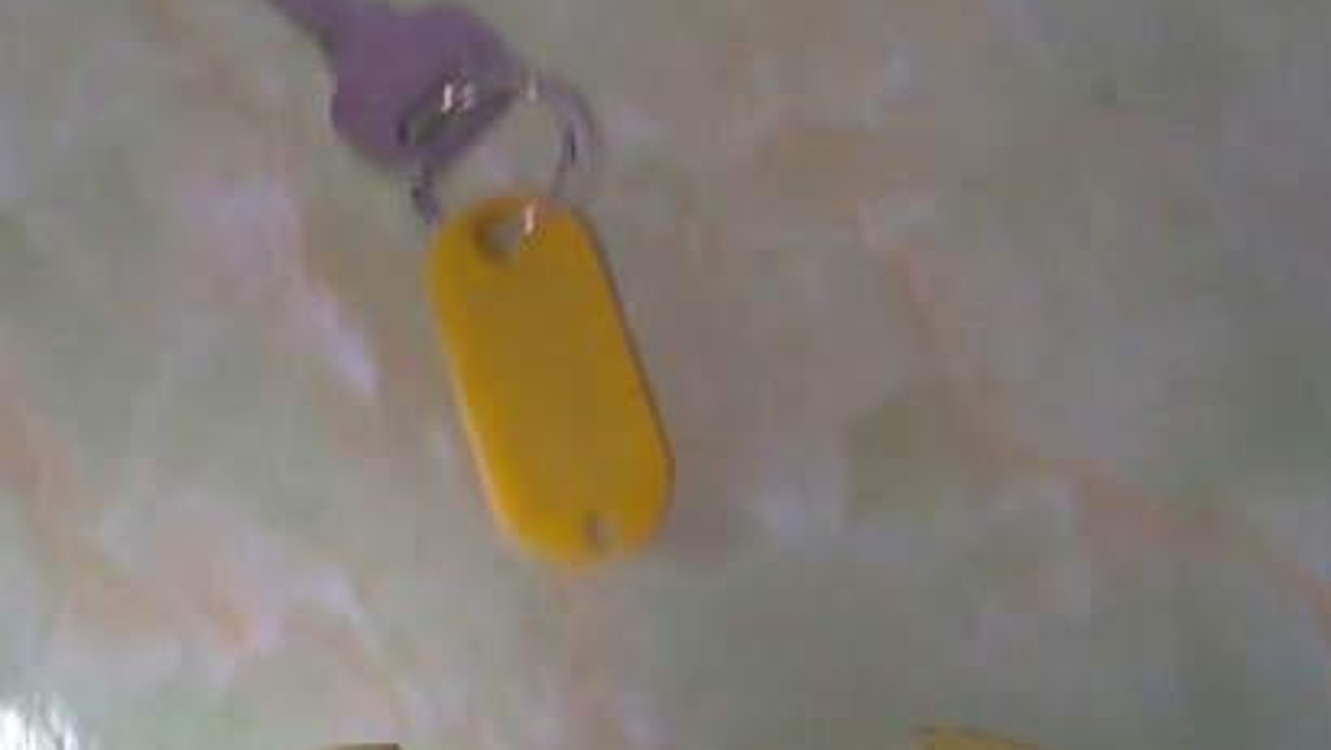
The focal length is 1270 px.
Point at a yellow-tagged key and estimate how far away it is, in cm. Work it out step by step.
Location: (563, 423)
Edge pixels: (486, 198), (605, 555)
Span in the image = √((605 - 486)² + (555 - 198)²) = 376 px
True span ≈ 4.9 cm
Depth = focal length · true span / span in the image = 1270 · 4.9 / 376 = 16.6 cm
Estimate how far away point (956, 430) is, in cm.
15.9
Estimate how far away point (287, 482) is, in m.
0.16
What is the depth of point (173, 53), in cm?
18.0
